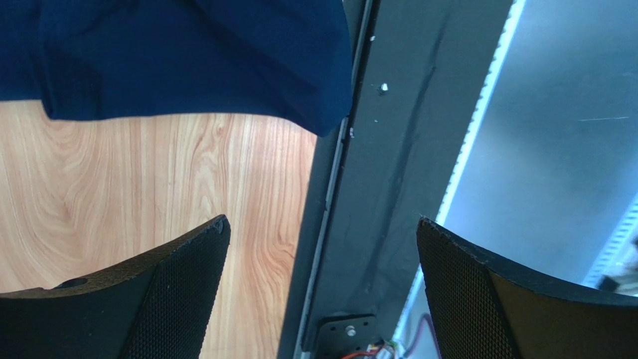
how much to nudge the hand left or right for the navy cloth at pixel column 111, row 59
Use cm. Left 12.2 cm
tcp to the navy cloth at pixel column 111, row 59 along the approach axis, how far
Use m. 0.090 m
